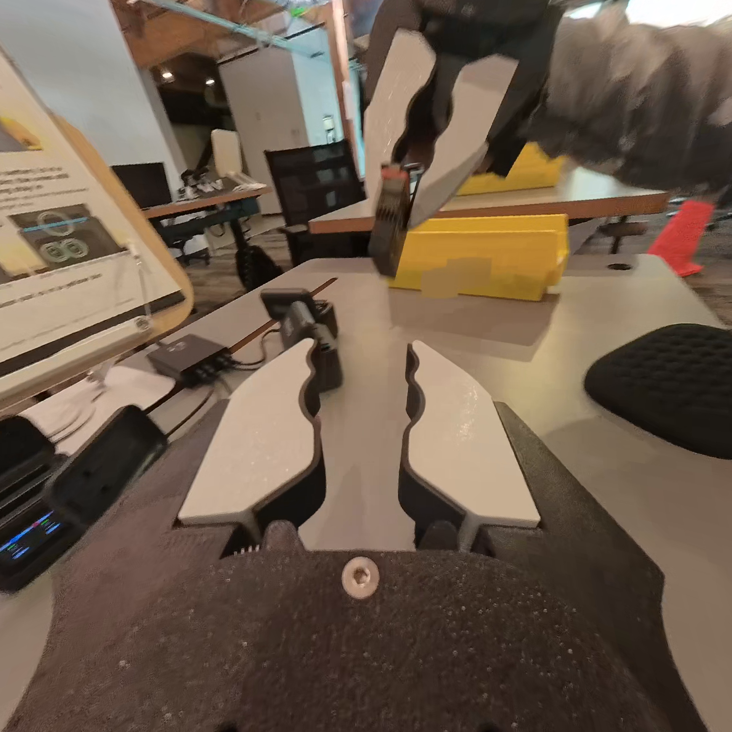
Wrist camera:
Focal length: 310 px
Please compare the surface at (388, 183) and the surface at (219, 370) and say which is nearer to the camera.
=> surface at (388, 183)
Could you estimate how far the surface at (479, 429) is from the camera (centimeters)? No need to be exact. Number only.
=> 8
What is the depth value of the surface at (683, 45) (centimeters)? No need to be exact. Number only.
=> 21
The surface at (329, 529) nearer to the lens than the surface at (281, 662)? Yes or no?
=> No
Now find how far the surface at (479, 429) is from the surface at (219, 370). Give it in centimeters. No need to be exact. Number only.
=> 40
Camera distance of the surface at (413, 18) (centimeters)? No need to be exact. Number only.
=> 16
